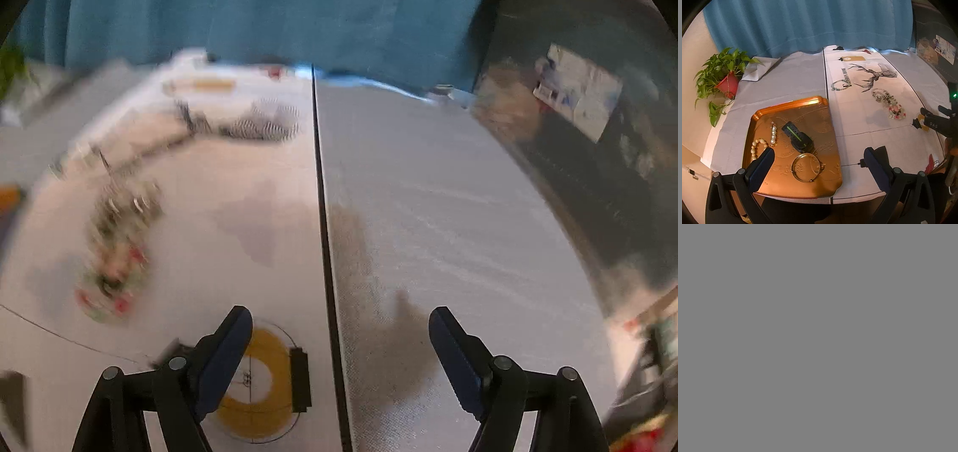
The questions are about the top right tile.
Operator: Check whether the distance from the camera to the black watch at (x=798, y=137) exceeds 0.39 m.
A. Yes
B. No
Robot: B. No
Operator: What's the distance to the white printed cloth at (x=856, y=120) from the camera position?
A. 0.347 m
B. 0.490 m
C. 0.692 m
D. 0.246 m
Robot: D. 0.246 m
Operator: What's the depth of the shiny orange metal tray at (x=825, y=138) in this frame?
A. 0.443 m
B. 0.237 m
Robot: B. 0.237 m
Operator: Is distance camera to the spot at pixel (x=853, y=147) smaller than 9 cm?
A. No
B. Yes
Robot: A. No
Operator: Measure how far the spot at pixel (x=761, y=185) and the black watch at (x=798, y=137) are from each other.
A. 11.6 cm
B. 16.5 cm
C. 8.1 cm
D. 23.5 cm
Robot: B. 16.5 cm
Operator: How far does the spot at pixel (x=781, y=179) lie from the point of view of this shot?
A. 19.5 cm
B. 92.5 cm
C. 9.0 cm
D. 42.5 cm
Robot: A. 19.5 cm
